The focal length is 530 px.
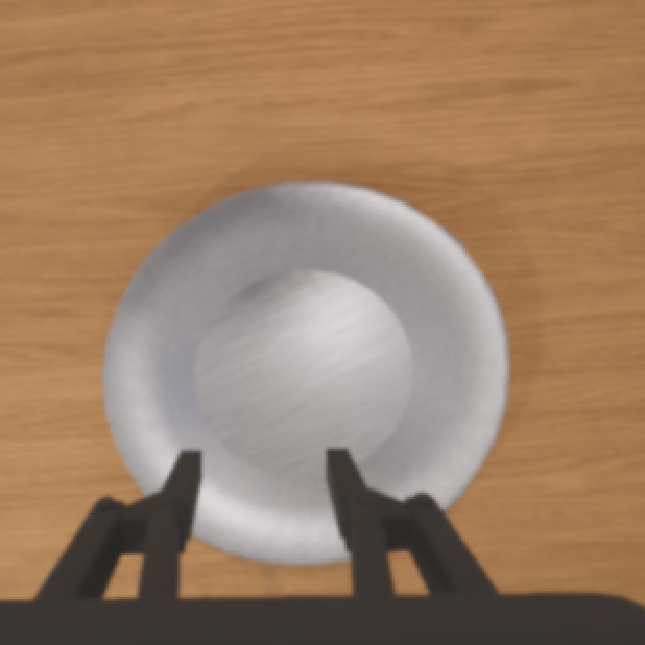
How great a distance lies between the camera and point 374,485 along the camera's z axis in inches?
11.81

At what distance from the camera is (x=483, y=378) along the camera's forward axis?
0.931ft

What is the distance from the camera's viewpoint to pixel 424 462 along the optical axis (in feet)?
0.974

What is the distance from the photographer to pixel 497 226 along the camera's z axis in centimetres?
28.2

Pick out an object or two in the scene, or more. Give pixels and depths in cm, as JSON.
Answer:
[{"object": "plate", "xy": [305, 362], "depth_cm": 28.2}]

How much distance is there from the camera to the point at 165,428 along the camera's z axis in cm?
27.3
